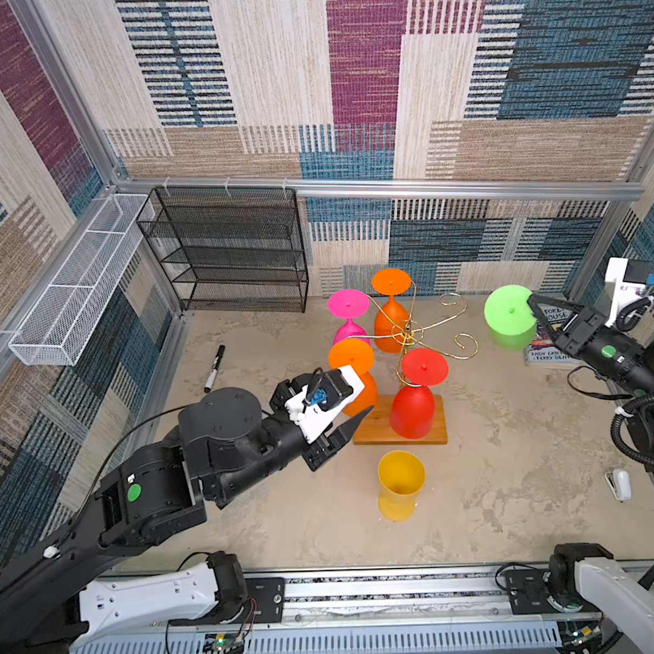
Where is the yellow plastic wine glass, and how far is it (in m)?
(401, 474), 0.793 m
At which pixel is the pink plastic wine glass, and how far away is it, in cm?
(349, 304), 75.4 cm
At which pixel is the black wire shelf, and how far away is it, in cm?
(219, 249), 112.9 cm
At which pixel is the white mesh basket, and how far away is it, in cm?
(72, 303), 75.2 cm
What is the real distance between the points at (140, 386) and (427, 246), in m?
0.84
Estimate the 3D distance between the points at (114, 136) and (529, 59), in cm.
85.7
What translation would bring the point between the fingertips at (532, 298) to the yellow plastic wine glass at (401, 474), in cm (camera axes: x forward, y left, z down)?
19.6, 16.8, 31.9
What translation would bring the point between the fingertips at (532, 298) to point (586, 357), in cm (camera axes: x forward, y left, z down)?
-5.9, -4.6, 8.2
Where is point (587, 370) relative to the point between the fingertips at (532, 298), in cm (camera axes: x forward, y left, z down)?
-4.5, -5.6, 10.1
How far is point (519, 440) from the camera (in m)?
0.95
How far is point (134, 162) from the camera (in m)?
0.93
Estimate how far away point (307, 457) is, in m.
0.49
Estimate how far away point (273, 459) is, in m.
0.43
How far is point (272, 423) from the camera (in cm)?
45.2
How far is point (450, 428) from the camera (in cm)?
96.7
